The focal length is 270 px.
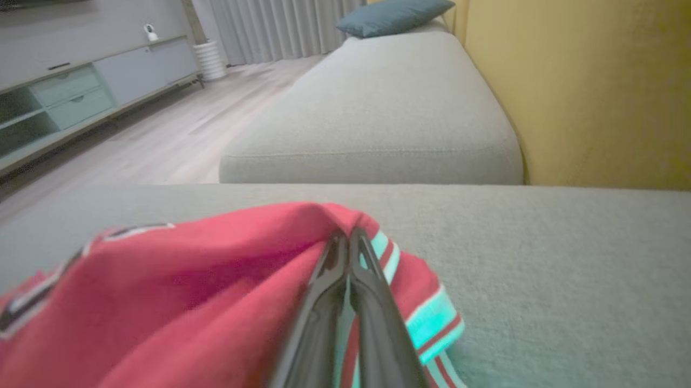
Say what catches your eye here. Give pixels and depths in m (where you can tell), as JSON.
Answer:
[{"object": "low cabinet", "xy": [81, 91], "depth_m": 1.701}, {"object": "red jersey", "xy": [188, 290]}]

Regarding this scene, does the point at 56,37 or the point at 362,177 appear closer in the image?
the point at 362,177

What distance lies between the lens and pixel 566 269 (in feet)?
0.547

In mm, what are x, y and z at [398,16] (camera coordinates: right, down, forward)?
(247, -944, 1239)

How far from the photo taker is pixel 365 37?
4.158 ft

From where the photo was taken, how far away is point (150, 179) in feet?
4.099

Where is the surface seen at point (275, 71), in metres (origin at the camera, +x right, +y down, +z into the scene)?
(-0.765, -1.558, 2.852)

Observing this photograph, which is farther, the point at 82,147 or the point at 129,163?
the point at 82,147

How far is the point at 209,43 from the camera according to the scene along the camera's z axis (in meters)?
2.780

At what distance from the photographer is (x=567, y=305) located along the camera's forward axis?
0.148 metres

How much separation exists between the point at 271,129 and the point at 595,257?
19.65 inches

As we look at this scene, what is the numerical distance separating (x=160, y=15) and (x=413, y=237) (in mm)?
3629

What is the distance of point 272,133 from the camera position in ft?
1.642

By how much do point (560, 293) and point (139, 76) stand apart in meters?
2.879

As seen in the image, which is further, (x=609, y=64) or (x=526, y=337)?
(x=609, y=64)

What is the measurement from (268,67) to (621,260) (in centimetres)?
364.7

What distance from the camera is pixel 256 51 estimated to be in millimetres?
3444

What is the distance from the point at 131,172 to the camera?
53.44 inches
